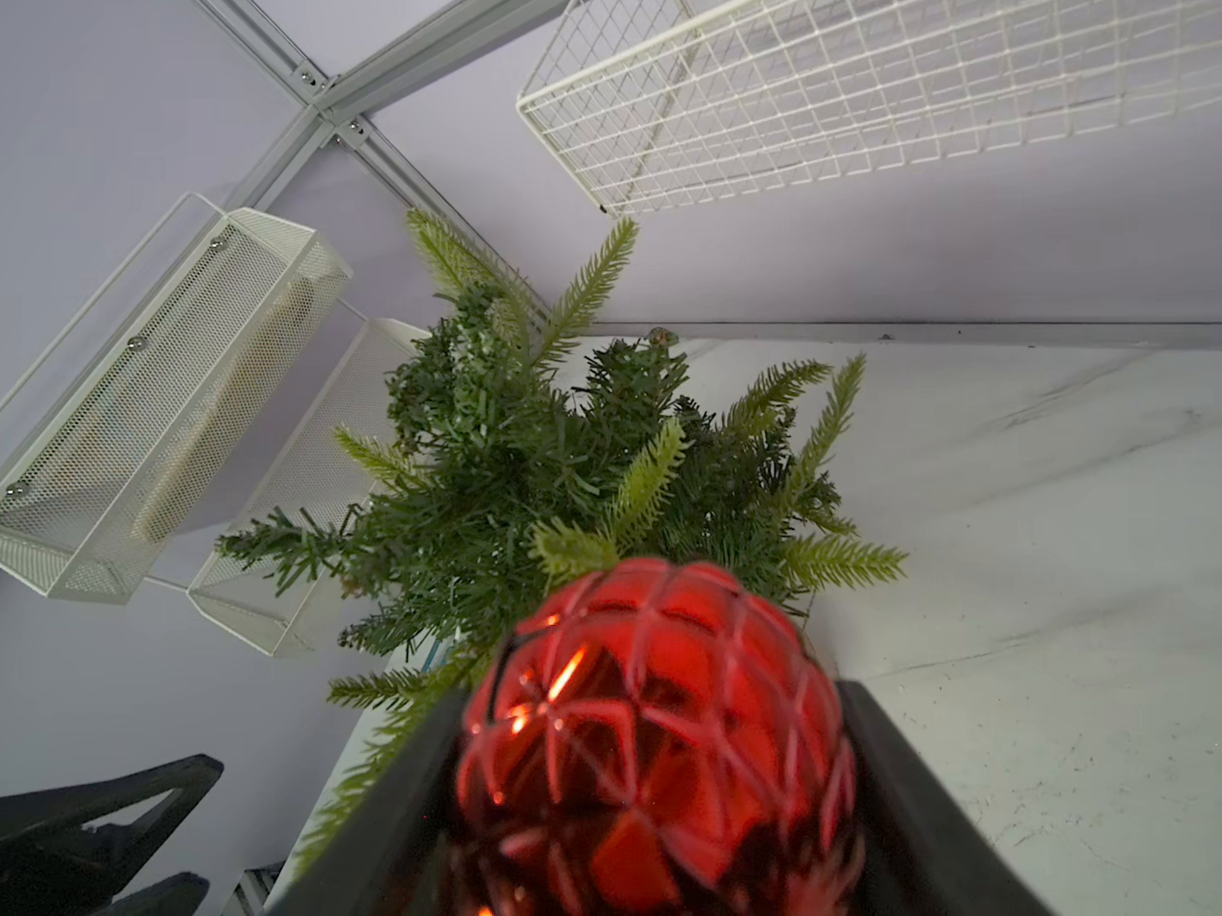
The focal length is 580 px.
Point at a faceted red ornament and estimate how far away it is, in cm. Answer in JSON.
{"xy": [655, 770], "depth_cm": 6.4}
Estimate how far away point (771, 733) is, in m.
0.067
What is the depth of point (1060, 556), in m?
0.398
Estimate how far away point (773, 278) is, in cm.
61.0
